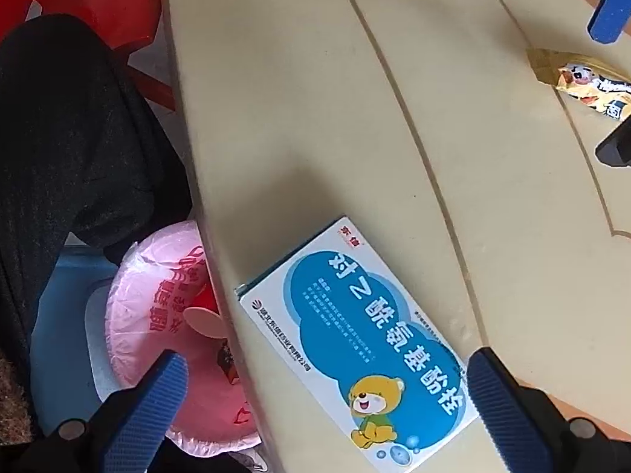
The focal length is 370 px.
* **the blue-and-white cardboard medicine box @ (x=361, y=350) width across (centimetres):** 6.0
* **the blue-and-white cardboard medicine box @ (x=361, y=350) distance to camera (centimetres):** 15.1
